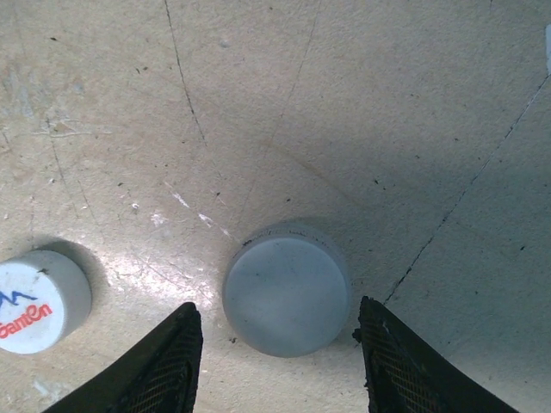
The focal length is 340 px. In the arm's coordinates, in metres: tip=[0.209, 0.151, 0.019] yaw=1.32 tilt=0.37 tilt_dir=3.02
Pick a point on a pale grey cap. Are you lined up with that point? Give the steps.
Pale grey cap: pixel (287, 295)
Where the gripper would land: (281, 312)
Gap right in the image ≈ 0.002 m
Gap up in the image ≈ 0.006 m
Image right, in the arm's axes = (cos(yaw), sin(yaw)) = (cos(1.32), sin(1.32)) = (0.248, 0.969)
Image up, in the arm's axes = (-sin(yaw), cos(yaw)) = (-0.969, 0.248)
Move = gap right * image right + gap up * image up = 0.002 * (0.248, 0.969) + 0.006 * (-0.969, 0.248) = (-0.005, 0.003) m
Goal = tip + move = (0.209, 0.151) + (-0.005, 0.003) = (0.204, 0.154) m
Distance to move = sqrt((-0.005)^2 + 0.003^2) = 0.006 m
Lined up (within 0.02 m)? 0.006 < 0.02, so yes
